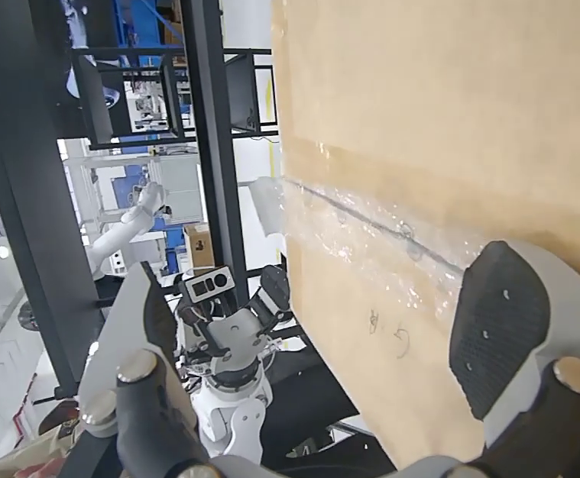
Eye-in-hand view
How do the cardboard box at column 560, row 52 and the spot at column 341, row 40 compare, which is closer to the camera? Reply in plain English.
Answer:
Between the spot at column 341, row 40 and the cardboard box at column 560, row 52, the nearer to the camera turns out to be the cardboard box at column 560, row 52.
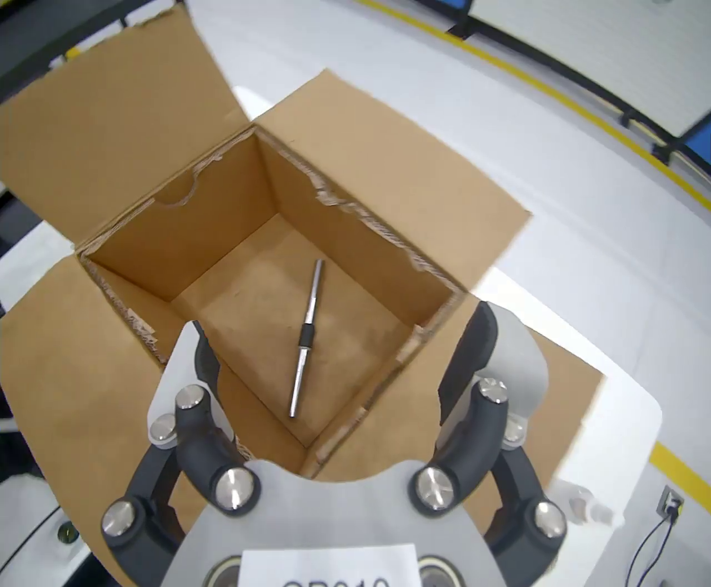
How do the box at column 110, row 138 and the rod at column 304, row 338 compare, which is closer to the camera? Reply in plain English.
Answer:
Between the rod at column 304, row 338 and the box at column 110, row 138, the nearer to the camera turns out to be the box.
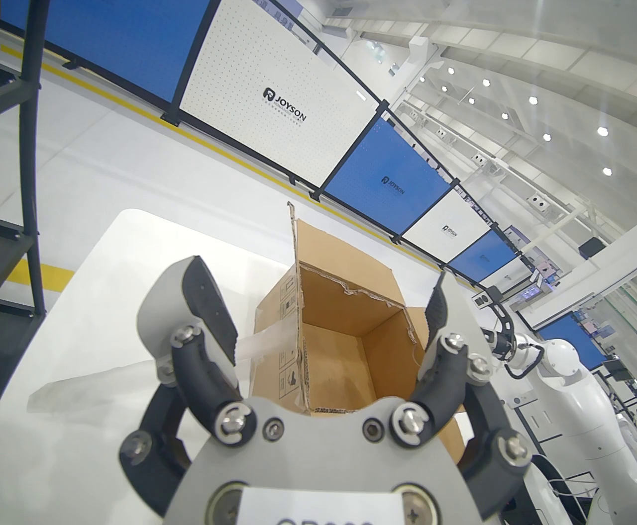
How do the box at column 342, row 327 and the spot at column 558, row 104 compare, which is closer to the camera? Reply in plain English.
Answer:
Between the spot at column 558, row 104 and the box at column 342, row 327, the nearer to the camera turns out to be the box at column 342, row 327.
